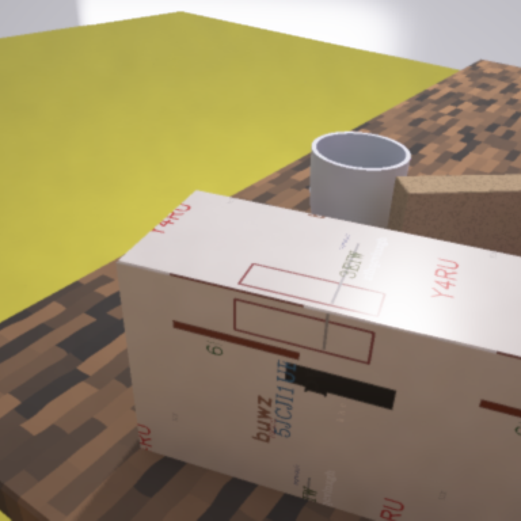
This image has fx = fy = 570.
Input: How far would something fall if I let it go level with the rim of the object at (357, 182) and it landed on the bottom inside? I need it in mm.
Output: 71
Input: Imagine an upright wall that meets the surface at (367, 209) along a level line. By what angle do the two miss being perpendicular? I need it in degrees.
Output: 86
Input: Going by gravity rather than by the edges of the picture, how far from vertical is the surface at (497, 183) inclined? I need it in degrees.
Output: 89
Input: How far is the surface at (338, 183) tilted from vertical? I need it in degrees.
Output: 1
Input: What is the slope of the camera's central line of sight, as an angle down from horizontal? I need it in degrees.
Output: 33
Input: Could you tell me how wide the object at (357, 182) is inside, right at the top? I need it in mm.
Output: 76
